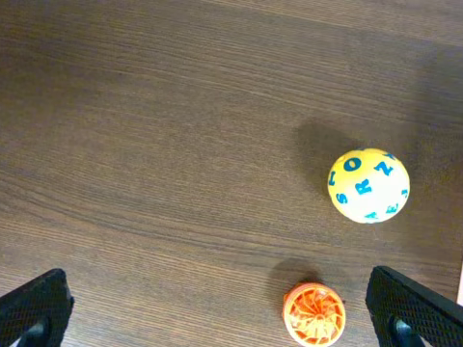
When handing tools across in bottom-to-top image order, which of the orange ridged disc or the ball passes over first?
the orange ridged disc
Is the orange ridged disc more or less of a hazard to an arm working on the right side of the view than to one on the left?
more
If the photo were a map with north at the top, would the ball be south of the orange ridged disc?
no
